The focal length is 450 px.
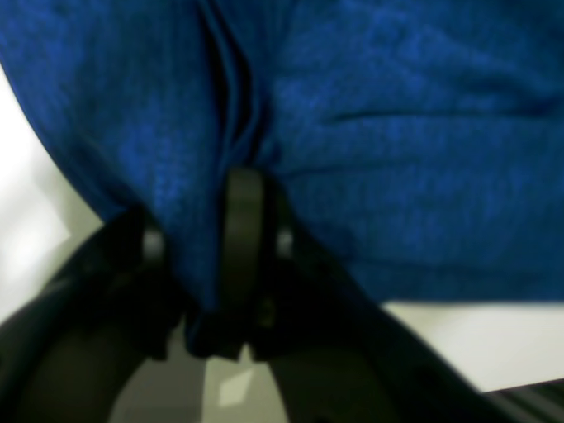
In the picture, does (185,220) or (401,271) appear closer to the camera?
(185,220)

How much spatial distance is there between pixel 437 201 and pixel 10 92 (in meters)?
0.116

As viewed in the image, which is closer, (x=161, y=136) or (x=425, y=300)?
(x=161, y=136)

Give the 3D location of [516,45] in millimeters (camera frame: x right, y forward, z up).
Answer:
(64, 136, 46)

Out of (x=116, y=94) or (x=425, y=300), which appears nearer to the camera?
(x=116, y=94)

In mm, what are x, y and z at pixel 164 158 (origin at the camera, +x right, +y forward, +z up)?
(-26, 98, 12)

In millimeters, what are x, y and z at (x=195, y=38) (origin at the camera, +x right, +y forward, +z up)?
(-20, 102, 40)

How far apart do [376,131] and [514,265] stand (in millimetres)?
62

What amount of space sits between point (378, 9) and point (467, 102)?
3.7 centimetres

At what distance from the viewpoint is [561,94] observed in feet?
0.468

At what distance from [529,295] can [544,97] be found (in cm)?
6.0

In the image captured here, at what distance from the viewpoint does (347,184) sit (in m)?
0.125

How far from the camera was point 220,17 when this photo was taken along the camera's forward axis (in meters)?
0.105

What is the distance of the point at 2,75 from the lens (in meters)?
0.101

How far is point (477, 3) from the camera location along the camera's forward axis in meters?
0.130

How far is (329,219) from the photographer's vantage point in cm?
12.6

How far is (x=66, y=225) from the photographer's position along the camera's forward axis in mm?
114

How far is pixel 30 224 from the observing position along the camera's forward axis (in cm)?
11.1

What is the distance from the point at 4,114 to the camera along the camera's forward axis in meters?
0.104

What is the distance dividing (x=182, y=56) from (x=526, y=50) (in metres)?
0.097

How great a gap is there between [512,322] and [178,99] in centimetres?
12.9
